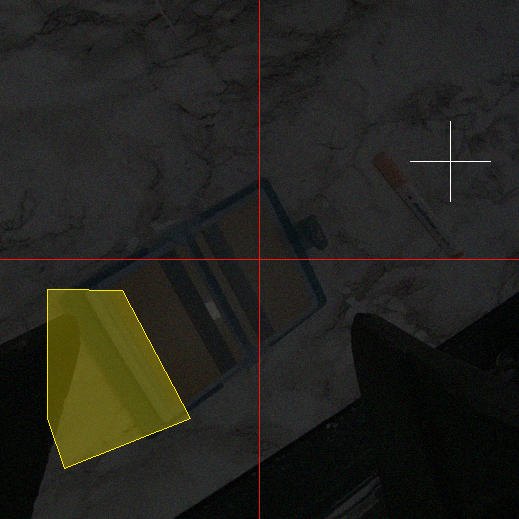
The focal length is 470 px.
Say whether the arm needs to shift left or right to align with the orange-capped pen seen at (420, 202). right
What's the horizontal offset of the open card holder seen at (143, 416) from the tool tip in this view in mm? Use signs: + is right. -50
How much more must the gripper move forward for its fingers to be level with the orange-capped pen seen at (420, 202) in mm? 206
